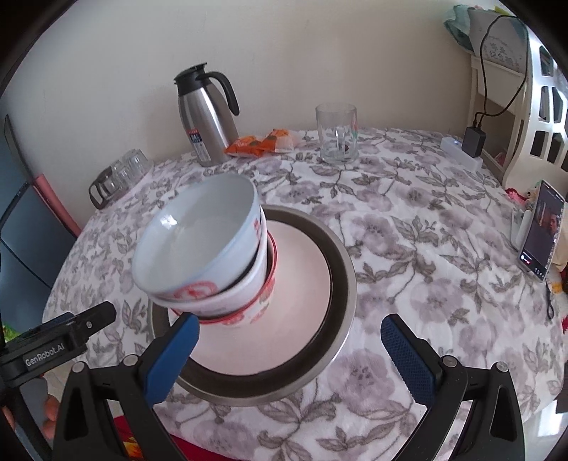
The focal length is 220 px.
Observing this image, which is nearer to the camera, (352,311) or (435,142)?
(352,311)

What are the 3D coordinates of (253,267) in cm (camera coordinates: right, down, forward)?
(-2.3, 1.2, 14.2)

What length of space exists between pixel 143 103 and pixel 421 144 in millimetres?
864

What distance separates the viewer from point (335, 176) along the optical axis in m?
0.38

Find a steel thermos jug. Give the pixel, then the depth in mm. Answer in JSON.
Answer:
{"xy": [206, 113], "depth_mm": 419}

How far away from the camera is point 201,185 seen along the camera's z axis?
0.594 ft

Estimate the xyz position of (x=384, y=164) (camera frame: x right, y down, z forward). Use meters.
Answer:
(0.195, -0.173, 0.388)

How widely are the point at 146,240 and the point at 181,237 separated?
33mm

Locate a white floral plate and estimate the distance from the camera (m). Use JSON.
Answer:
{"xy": [301, 283], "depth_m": 0.211}

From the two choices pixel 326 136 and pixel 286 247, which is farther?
pixel 326 136

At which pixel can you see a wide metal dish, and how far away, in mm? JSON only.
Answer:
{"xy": [340, 269], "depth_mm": 209}

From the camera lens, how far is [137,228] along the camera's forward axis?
42.5 cm

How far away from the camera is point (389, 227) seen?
0.29 metres

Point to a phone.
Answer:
(539, 234)

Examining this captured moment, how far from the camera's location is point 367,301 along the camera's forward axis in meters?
0.24

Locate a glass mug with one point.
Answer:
(335, 137)

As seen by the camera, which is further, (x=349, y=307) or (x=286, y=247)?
(x=286, y=247)

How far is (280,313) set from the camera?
0.20 meters

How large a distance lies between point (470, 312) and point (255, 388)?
260mm

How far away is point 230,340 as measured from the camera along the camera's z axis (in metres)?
0.19

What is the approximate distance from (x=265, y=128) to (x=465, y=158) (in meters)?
0.55

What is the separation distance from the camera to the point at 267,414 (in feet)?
0.59
